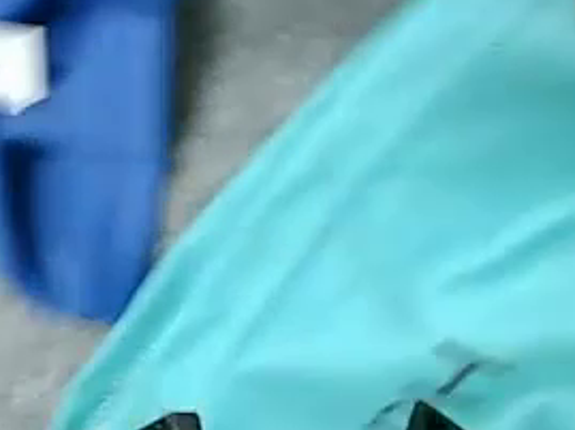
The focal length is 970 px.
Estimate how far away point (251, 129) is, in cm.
21.9
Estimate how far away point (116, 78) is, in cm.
21.0
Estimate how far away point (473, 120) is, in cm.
21.2
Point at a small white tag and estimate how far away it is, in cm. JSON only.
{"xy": [1, 54], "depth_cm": 19.9}
